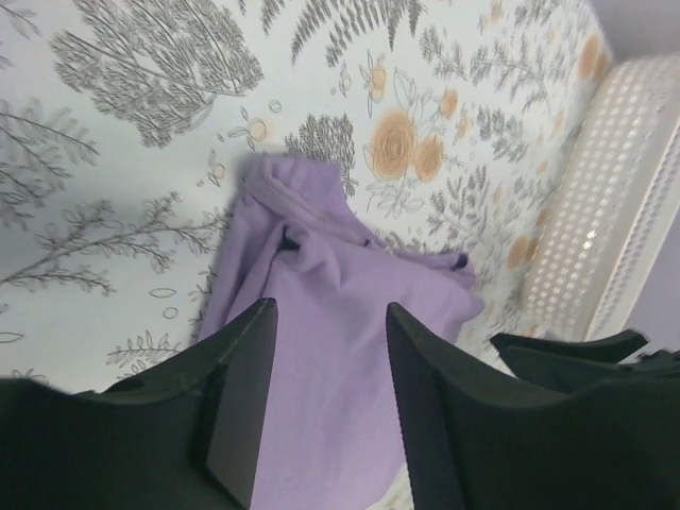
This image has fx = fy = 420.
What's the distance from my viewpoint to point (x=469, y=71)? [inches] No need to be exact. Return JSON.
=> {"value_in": 11}
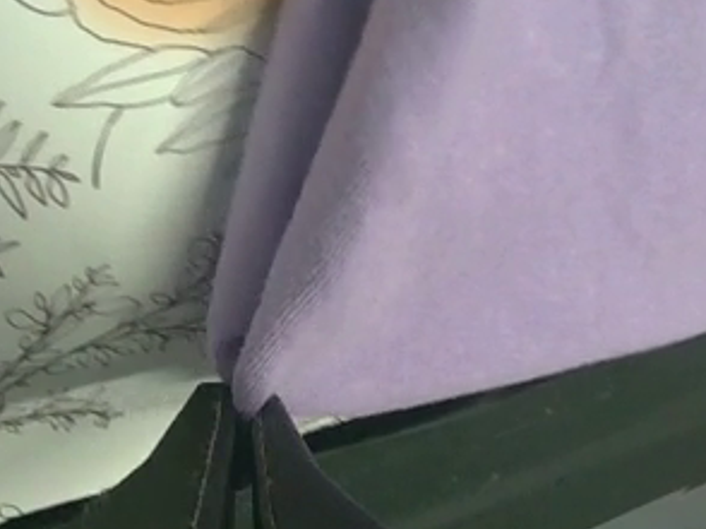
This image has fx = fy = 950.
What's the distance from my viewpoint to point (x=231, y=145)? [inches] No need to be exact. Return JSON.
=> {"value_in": 5}
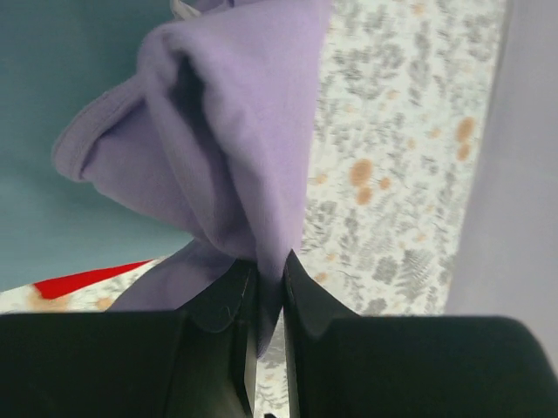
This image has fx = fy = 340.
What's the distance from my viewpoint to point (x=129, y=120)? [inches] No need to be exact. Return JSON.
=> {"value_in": 6}
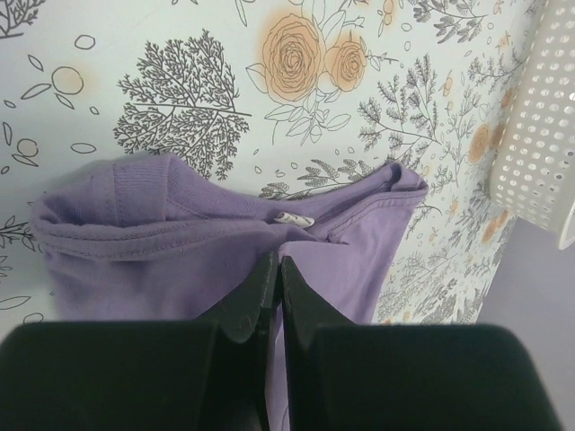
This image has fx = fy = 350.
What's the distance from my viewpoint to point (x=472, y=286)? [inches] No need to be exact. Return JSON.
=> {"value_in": 21}
